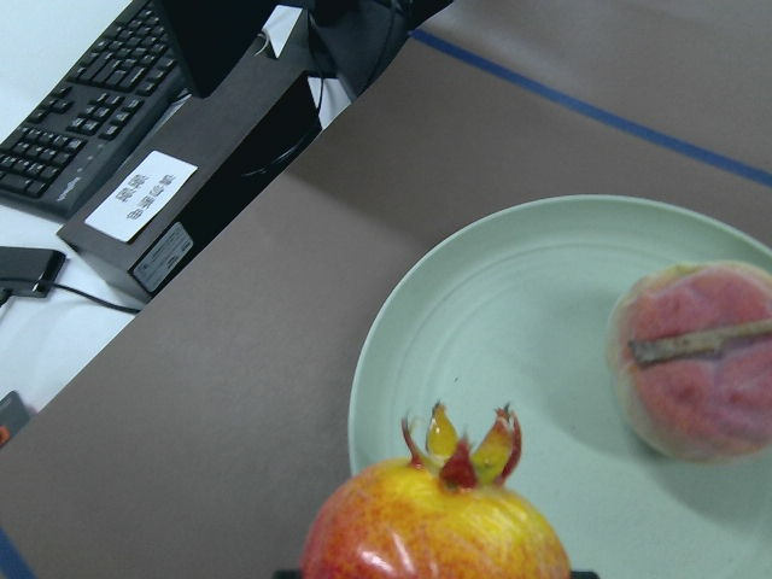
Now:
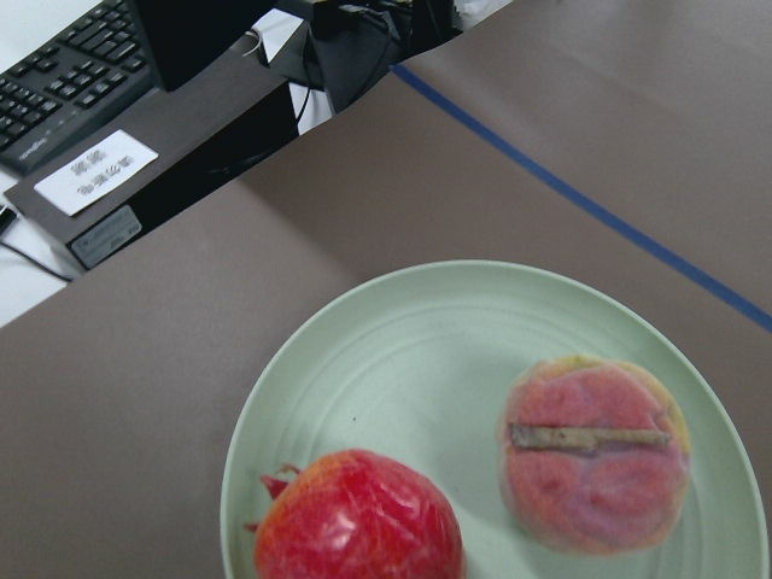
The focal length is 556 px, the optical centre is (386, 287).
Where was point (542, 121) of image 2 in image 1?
[570, 56]
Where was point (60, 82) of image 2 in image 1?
[81, 119]
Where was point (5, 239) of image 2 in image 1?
[60, 282]
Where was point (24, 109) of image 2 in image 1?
[52, 151]
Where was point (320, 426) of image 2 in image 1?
[425, 393]
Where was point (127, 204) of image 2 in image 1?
[177, 221]
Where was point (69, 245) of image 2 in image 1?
[131, 272]
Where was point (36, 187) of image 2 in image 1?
[87, 221]
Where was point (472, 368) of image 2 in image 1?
[560, 307]
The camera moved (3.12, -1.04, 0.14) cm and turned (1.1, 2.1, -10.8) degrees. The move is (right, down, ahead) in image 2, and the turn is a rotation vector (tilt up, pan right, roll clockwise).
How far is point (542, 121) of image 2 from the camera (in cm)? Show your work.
Match in image 1: (570, 56)
Lens distortion: small
With the camera's turn undone = (570, 56) rotated by (-1.1, -2.1, 10.8) degrees = (585, 107)
Parallax in x = 585 - 542 = 43 px
Pixels from centre = 585 - 386 = 199 px
Depth = (focal length * move right - pixels from centre * move ahead) / parallax = (556 * 3.12 - 199 * 0.14) / 43 = (1734.72 - 27.86) / 43 = 1706.86 / 43 = 39.7 cm
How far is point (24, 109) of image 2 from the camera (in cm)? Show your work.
Match in image 1: (52, 151)
Lens distortion: small
With the camera's turn undone = (52, 151) rotated by (-1.1, -2.1, 10.8) degrees = (57, 96)
Parallax in x = 57 - 24 = 33 px
Pixels from centre = 57 - 386 = -329 px
Depth = (focal length * move right - pixels from centre * move ahead) / parallax = (556 * 3.12 - (-329) * 0.14) / 33 = (1734.72 - (-46.06)) / 33 = 1780.78 / 33 = 54.0 cm
